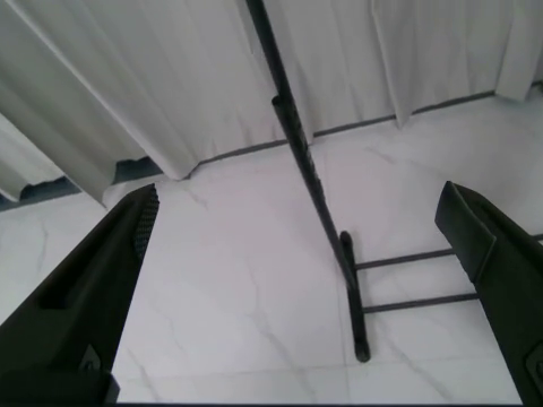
Which lies at the greater depth: point 354,378 or point 451,149?
Answer:
point 451,149
i need the depth for point 255,152
Report lengths in cm. Round it. Number only.
Answer:
163
Find the distance between point 192,375 and the camera. Report lengths in cm. Round it. Number only.
Answer:
113
Depth of point 43,18 from the viewer in cm? Round it. Number only.
Answer:
102
how far apart point 192,375 and point 451,149
Report lengths in cm. Round it. Number only.
Answer:
117
At what distance from the camera does point 227,181 appear in cm? Round it. Number only.
Answer:
158
